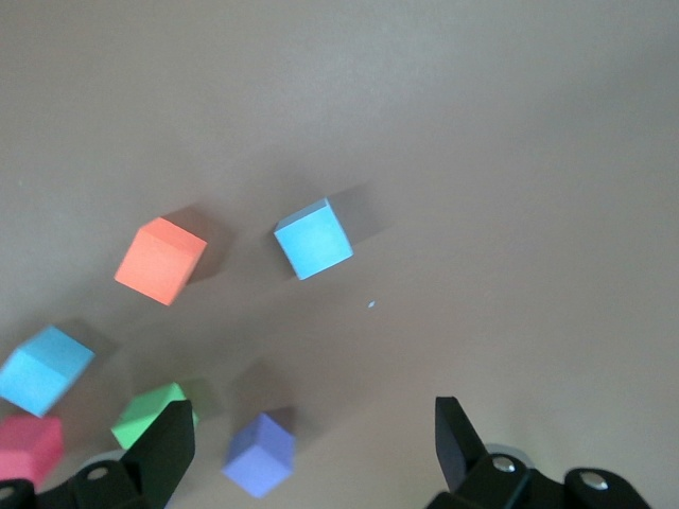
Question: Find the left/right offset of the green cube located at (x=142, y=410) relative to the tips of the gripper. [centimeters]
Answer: left: 22.3 cm

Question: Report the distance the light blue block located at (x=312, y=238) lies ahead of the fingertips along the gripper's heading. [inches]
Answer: 10.3 in

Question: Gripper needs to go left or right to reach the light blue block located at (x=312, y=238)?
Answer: left

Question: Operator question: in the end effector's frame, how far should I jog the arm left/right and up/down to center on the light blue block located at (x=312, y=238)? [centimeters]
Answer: left: 1.7 cm, up: 4.8 cm

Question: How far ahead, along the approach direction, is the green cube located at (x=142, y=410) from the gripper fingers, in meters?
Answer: 0.305 m

